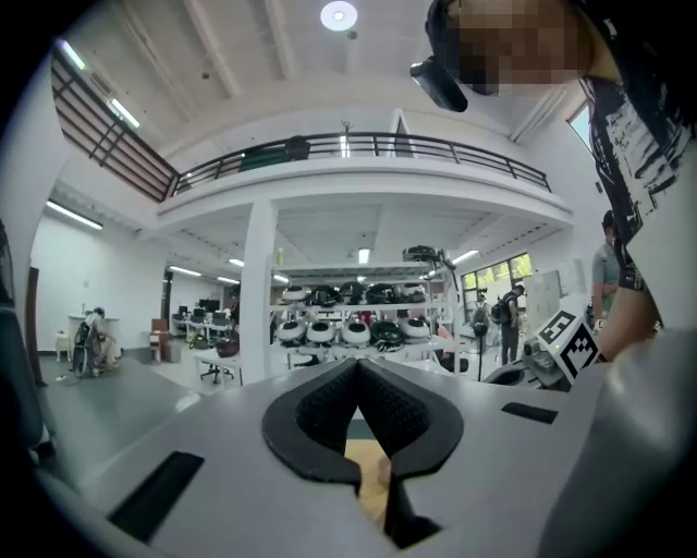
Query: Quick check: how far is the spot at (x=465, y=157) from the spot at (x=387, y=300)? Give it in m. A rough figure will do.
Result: 2.68 metres
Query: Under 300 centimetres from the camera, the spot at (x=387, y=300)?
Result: Yes
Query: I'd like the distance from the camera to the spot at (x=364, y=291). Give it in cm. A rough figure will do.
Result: 162 centimetres
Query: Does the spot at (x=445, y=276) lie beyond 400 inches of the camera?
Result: No
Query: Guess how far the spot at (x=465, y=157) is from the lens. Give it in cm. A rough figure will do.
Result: 201 centimetres
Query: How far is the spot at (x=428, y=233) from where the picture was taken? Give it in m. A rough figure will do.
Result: 3.14 metres
